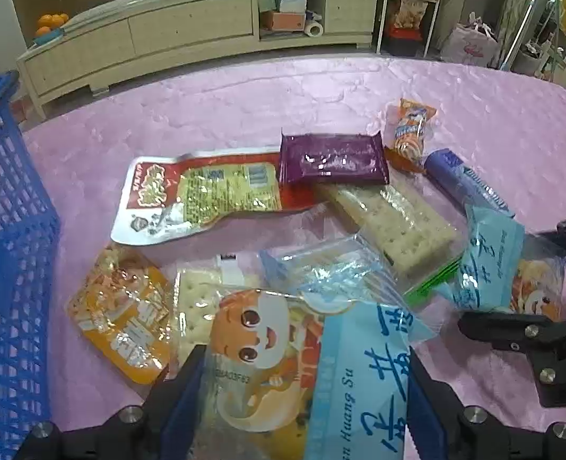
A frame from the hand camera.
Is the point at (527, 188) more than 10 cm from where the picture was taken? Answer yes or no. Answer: yes
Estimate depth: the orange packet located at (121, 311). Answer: 16.3 cm from the camera.
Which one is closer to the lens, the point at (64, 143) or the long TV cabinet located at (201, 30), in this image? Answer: Looks like the point at (64, 143).
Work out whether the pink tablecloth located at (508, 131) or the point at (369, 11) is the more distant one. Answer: the point at (369, 11)
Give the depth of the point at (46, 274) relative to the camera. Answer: The camera is 18.1 cm from the point at (46, 274).
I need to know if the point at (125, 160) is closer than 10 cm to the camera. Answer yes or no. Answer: no
